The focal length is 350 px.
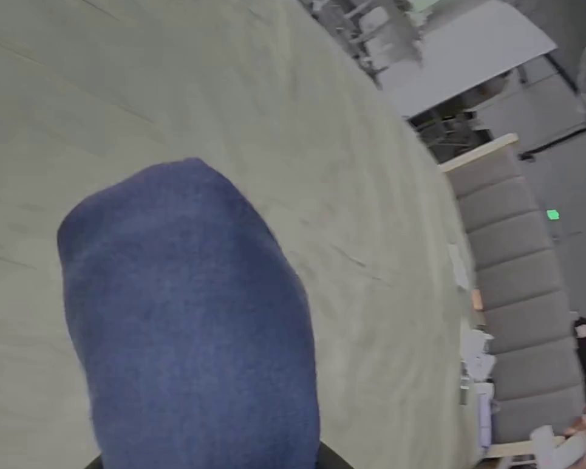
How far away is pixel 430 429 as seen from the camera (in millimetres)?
543

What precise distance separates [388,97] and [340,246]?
3.26 m

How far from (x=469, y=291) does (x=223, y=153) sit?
1.05 meters

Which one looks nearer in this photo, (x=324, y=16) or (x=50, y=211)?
(x=50, y=211)

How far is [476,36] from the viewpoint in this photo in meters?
2.75

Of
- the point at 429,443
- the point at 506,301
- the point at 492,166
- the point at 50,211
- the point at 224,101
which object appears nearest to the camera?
the point at 50,211

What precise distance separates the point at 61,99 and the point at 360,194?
485 mm

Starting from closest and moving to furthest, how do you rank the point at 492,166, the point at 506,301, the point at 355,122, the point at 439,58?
1. the point at 355,122
2. the point at 506,301
3. the point at 492,166
4. the point at 439,58

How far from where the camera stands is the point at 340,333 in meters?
0.40

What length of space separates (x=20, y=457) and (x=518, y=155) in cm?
165.3

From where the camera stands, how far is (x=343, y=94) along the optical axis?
77.2cm

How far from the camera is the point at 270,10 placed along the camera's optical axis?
2.251 feet

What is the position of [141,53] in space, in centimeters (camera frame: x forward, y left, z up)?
(31.7, 15.3, 20.0)

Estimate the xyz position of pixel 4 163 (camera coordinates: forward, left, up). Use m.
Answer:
(0.174, 0.190, 0.053)

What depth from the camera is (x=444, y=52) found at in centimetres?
297.0

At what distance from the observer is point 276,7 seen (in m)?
0.73

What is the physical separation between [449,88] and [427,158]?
198.0 cm

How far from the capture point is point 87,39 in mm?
266

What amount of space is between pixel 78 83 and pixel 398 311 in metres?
0.54

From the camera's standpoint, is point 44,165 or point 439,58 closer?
point 44,165

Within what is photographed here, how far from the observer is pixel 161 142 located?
293 mm

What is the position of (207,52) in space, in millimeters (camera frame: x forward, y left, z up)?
(413, 102, 245)

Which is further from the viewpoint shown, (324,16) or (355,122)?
(324,16)
